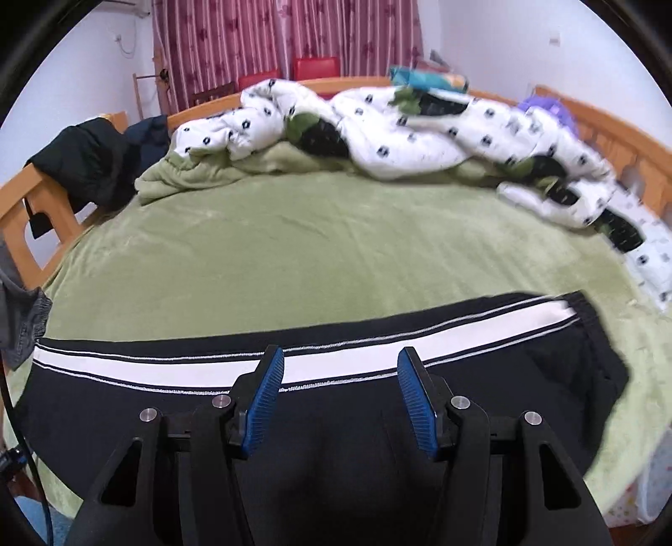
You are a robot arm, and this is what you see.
The surface at (x=444, y=340) — depth? Reply in plain English.
Answer: Close to 24.4 cm.
The surface at (x=273, y=186) — depth? Reply in plain English.
Answer: Close to 60.1 cm.
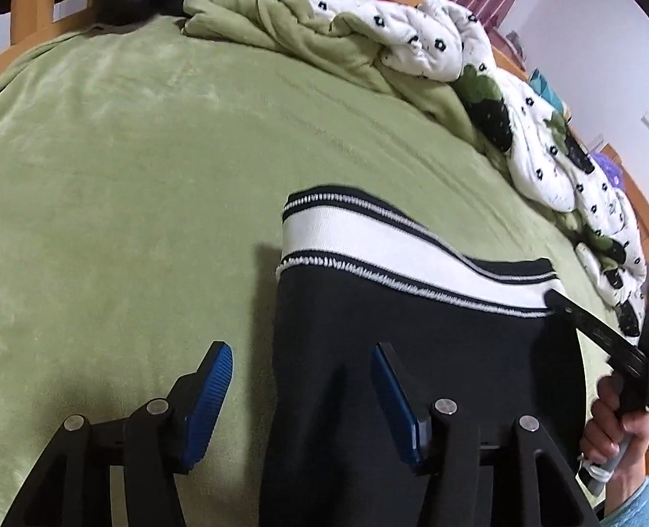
The surface at (x=318, y=20) — depth? Reply in plain English.
Answer: Close to 43.0 cm.
The surface at (x=217, y=322) — depth? Reply in plain English.
Answer: Close to 17.9 cm.
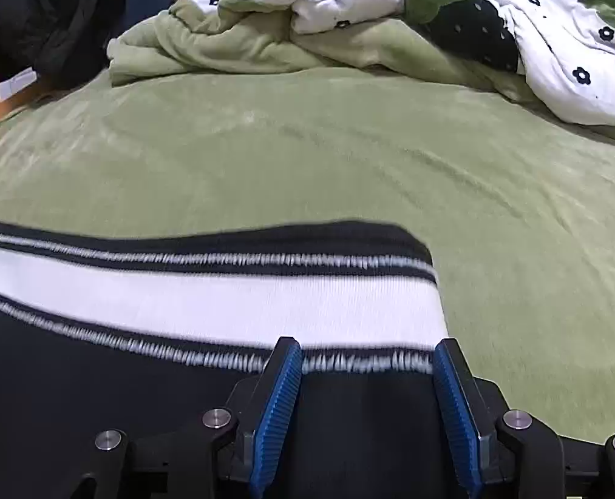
The surface at (x=198, y=373) — depth? Reply in plain English.
Answer: Close to 12.9 cm.
The surface at (x=104, y=385) — depth? Reply in plain English.
Answer: Close to 13.1 cm.
